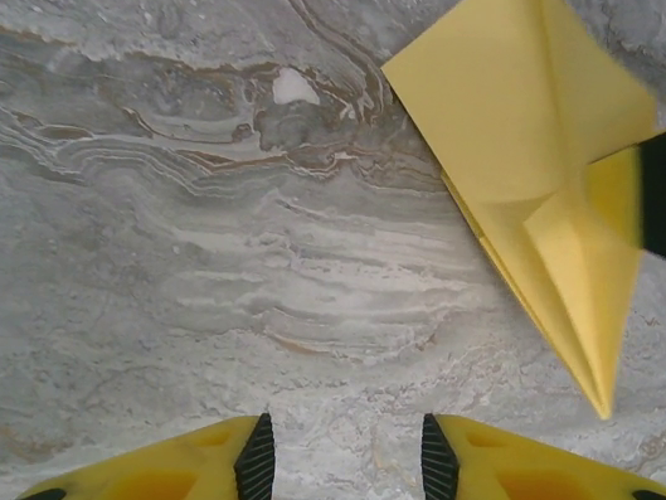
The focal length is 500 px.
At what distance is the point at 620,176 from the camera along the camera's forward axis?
0.551ft

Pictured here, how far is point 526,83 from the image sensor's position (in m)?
0.21

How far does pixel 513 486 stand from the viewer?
0.229 ft

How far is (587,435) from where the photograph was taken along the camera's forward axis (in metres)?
0.24

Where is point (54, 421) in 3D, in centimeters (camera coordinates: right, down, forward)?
(-9.0, 5.5, 15.9)

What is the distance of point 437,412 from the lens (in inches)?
8.40

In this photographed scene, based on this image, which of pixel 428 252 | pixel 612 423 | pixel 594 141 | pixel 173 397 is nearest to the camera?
pixel 173 397

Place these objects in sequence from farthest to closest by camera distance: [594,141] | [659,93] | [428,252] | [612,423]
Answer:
1. [659,93]
2. [612,423]
3. [428,252]
4. [594,141]

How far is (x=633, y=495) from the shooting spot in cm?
6.1

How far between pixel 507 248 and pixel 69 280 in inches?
6.97

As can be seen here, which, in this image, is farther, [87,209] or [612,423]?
[612,423]

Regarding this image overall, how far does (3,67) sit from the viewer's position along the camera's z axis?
0.578 ft

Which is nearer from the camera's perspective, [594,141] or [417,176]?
[594,141]

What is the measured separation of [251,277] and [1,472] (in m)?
0.10

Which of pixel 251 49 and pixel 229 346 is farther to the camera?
pixel 251 49

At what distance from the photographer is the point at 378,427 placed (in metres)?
0.20

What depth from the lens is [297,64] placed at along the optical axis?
0.737ft

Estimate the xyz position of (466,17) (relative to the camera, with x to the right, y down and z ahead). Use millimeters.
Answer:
(61, -107, 226)

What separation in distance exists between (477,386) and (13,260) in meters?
0.19

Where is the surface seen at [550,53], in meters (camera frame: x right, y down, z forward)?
(0.093, -0.084, 0.208)

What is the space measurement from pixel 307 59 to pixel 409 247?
9.8 centimetres

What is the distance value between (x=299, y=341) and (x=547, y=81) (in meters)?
0.15
